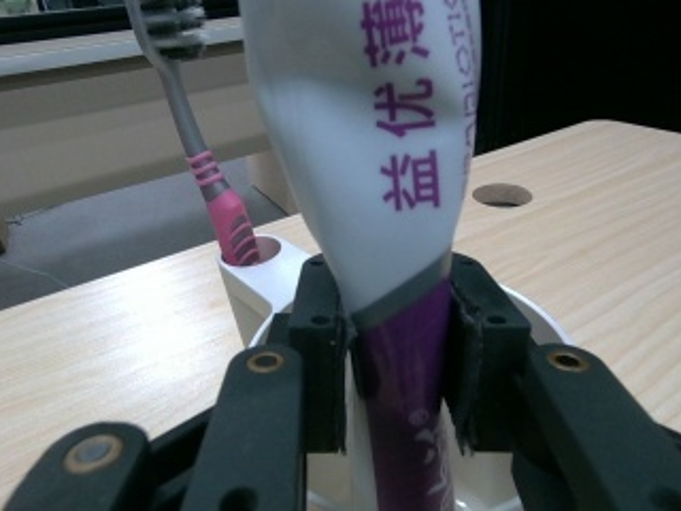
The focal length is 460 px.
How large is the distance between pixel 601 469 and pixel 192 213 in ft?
6.85

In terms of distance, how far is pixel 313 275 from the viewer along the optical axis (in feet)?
0.30

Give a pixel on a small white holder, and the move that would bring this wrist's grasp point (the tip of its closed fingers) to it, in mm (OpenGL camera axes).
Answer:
[256,277], offset (-37, 1, -24)

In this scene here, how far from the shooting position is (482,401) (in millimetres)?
75

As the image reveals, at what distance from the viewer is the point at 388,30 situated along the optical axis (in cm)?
6.3

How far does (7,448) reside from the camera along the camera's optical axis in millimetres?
213

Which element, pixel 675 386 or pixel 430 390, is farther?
pixel 675 386

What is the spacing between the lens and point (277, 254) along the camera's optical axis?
0.497 feet

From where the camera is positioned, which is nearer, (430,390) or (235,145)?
(430,390)

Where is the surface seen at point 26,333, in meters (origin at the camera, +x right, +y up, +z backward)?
(-0.194, -0.048, -0.289)

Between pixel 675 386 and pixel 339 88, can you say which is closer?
pixel 339 88

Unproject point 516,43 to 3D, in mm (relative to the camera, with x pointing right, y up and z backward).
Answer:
(469, 566, -1218)

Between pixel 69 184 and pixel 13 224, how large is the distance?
1.04 meters

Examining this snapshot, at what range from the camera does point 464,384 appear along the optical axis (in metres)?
0.08

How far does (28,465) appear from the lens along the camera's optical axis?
8.04 inches

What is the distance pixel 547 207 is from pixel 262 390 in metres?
0.36

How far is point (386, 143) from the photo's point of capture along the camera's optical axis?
0.224 feet

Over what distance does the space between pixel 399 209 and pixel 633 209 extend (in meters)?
0.35
